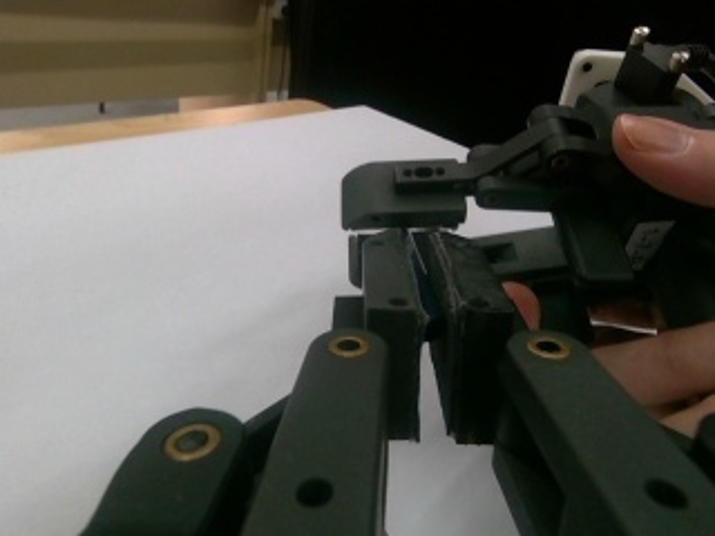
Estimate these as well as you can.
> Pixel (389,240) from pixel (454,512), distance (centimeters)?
The direct distance between pixel (389,240) and pixel (454,512) works out to 11.7 cm.
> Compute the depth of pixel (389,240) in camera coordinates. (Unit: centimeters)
Relative to the camera, pixel (389,240) sits at a depth of 11.3 cm.
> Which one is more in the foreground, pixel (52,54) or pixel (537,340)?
Between pixel (52,54) and pixel (537,340), the one that comes first in depth is pixel (537,340).
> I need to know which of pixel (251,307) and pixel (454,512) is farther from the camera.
As for pixel (251,307) and pixel (454,512), the farther away is pixel (251,307).
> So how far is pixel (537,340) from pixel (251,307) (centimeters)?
The distance separating pixel (537,340) and pixel (251,307) is roughly 19.4 cm.
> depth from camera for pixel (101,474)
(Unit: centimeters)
The scene depth at pixel (101,474) is 16.5 cm.
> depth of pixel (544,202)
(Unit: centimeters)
The estimated depth of pixel (544,202) from the camera is 14.4 cm.
